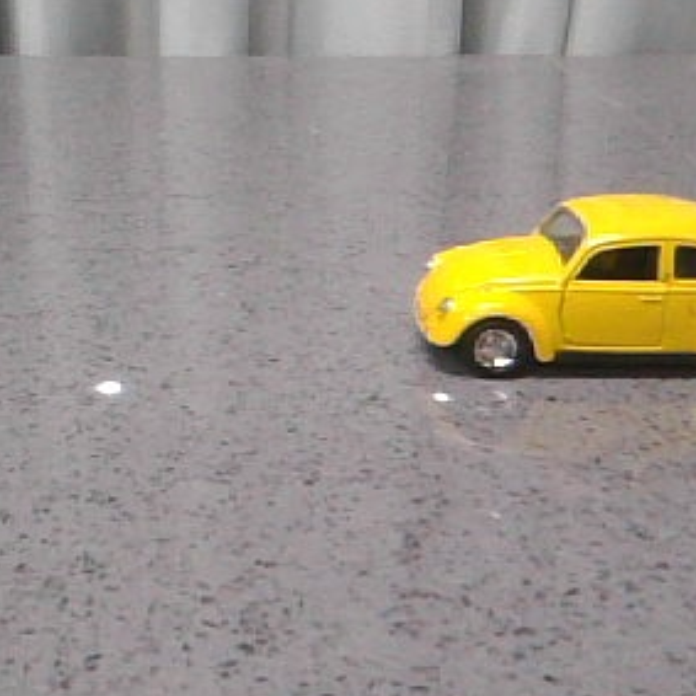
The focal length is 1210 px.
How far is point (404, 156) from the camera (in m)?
0.77
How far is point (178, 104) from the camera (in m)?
0.77
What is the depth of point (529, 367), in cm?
31.6
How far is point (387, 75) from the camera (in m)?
0.76
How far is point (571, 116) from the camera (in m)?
0.77
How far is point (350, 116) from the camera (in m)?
0.78
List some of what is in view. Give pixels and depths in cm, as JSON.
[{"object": "yellow toy beetle car", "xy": [638, 274], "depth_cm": 31.3}]
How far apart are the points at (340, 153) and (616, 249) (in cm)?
49.9
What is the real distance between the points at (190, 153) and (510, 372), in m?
0.49
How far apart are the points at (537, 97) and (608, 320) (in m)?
0.48
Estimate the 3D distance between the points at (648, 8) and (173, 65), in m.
0.30
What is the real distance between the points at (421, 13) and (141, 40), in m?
0.21
